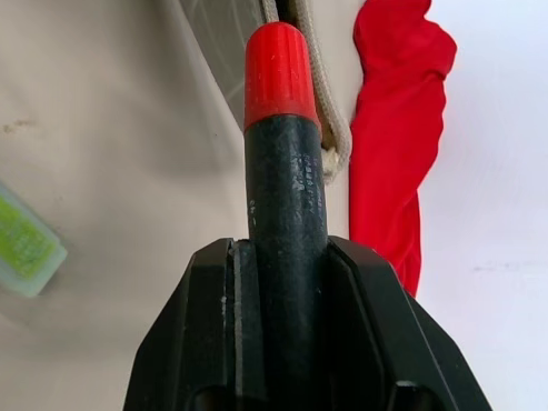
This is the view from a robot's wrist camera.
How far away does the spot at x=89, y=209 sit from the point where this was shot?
15.6 centimetres
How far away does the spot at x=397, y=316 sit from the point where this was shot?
6.6 centimetres
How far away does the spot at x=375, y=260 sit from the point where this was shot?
7.8 centimetres
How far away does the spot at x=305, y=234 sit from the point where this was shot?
8.5 centimetres
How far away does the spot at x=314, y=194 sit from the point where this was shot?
9.3 centimetres
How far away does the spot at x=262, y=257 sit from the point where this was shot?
8.3 centimetres
